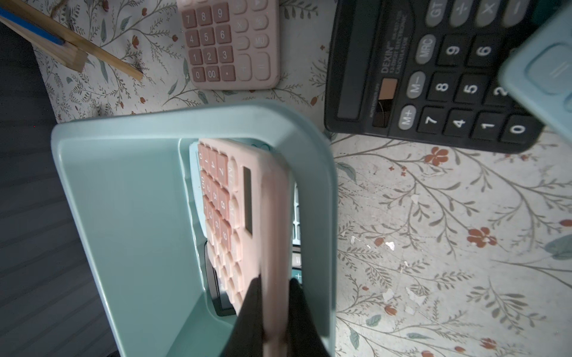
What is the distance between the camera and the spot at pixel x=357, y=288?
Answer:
0.237 meters.
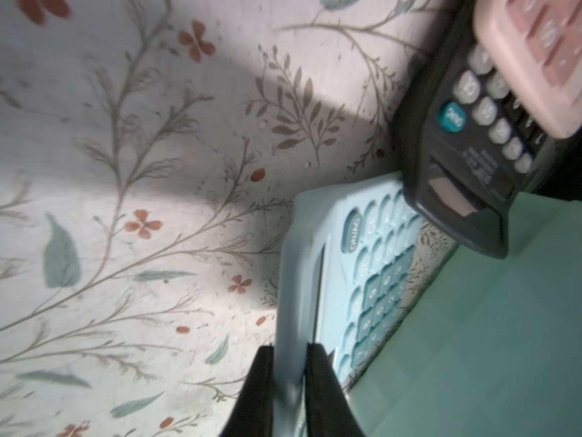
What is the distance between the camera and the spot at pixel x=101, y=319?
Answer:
0.123 meters.
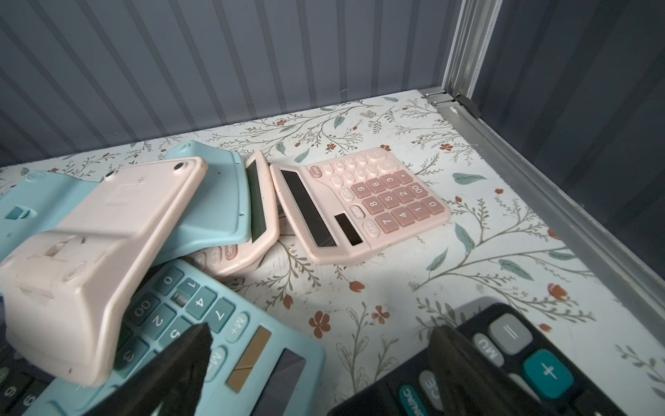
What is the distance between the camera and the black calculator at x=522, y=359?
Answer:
0.139 meters.
